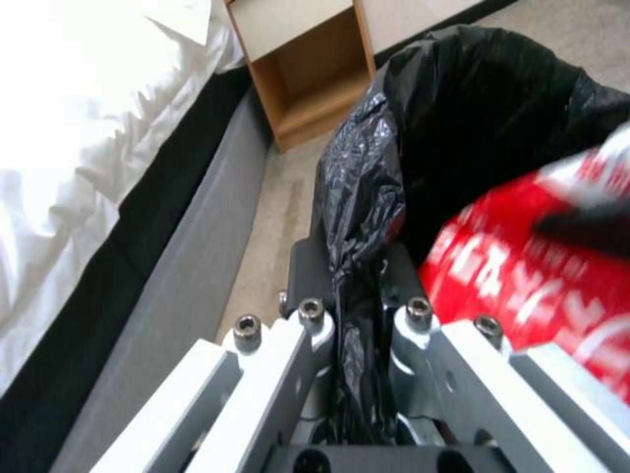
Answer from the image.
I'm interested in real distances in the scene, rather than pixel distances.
The straight-line distance between the point at 588,46 and the point at 74,328 is 50.4 inches.
The point at 236,266 appears at a camera distance of 34.2 inches.
Depth comparison of the point at 74,328 and the point at 588,46: the farther is the point at 588,46.
The point at 611,81 and the point at 430,61 are 35.9 inches apart.
